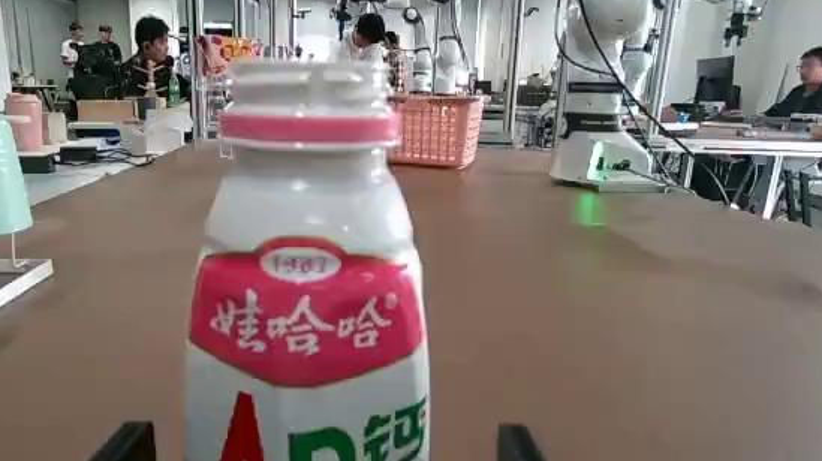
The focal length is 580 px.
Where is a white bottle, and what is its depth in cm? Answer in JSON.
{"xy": [307, 361], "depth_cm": 11.6}
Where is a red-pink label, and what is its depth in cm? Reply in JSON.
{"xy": [301, 313], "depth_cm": 11.5}
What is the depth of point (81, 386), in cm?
37.3
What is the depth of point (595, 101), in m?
1.179
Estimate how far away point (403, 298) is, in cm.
12.4
